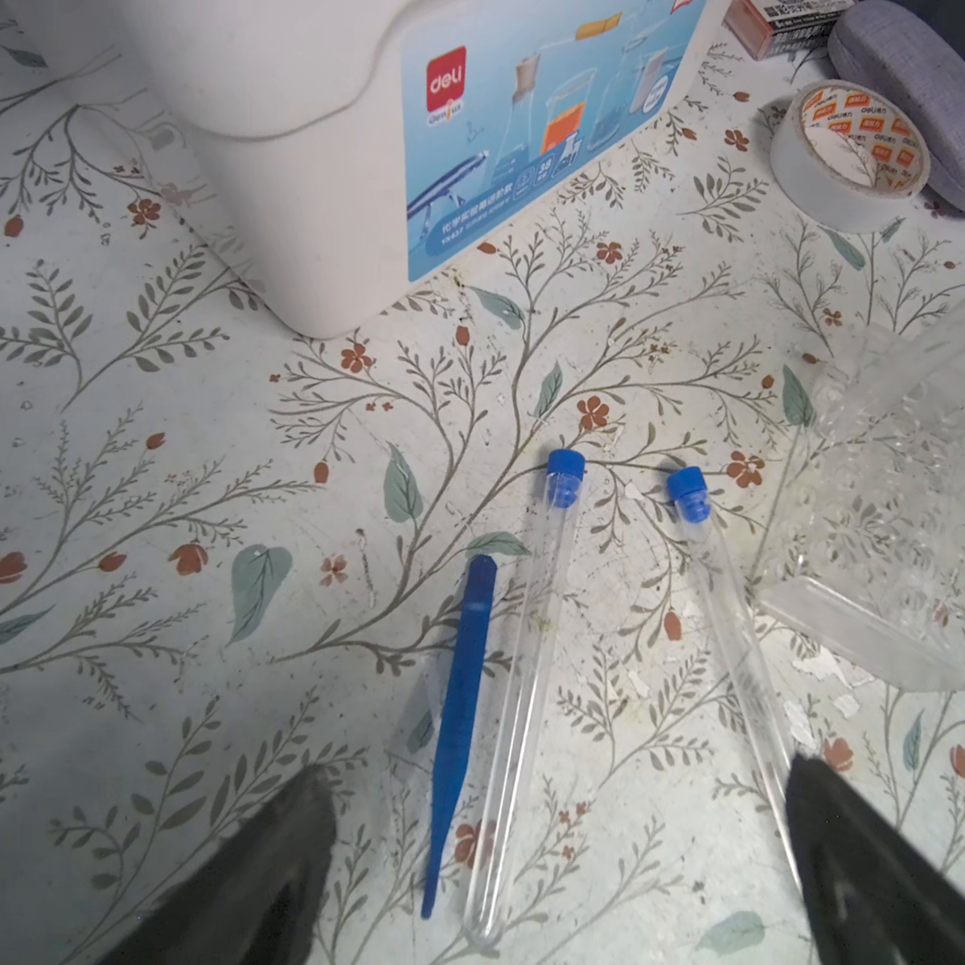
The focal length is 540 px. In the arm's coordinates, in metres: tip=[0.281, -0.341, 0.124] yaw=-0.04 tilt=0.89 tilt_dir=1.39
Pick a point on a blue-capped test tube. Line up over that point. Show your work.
Blue-capped test tube: at (523, 694)
Spot straight below the gripper: (501, 768)
Gap right in the picture ≈ 0.007 m
Gap up in the picture ≈ 0.023 m
Picture right, in the arm's axes = (cos(yaw), sin(yaw)) = (cos(-0.04), sin(-0.04)) = (0.999, -0.040)
Picture up, in the arm's axes = (-sin(yaw), cos(yaw)) = (0.040, 0.999)
Move = gap right * picture right + gap up * picture up = 0.007 * (0.999, -0.040) + 0.023 * (0.040, 0.999) = (0.008, 0.023) m
Target = tip + move = (0.281, -0.341) + (0.008, 0.023) = (0.289, -0.318) m
Distance to move = sqrt(0.008^2 + 0.023^2) = 0.024 m
Lined up already (within 0.02 m)? 0.024 >= 0.02, so no
